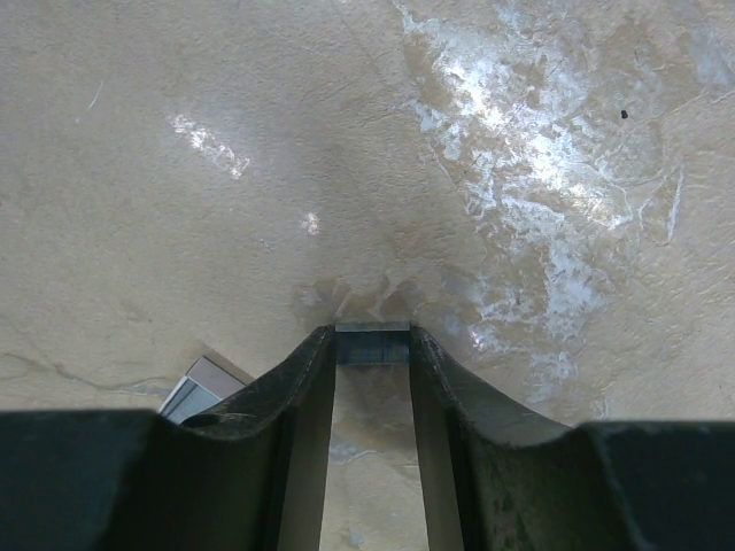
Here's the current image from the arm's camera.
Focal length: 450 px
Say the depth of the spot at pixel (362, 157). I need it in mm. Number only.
133
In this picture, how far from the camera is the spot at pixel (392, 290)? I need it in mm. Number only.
147
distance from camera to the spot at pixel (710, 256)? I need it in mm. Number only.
138
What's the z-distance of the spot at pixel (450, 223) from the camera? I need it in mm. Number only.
138
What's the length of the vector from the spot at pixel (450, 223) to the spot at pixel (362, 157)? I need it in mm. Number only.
33
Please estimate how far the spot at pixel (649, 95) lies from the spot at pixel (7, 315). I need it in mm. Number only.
216
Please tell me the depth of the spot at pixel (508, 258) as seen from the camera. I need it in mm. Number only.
141
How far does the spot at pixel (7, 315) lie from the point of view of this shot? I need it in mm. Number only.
156
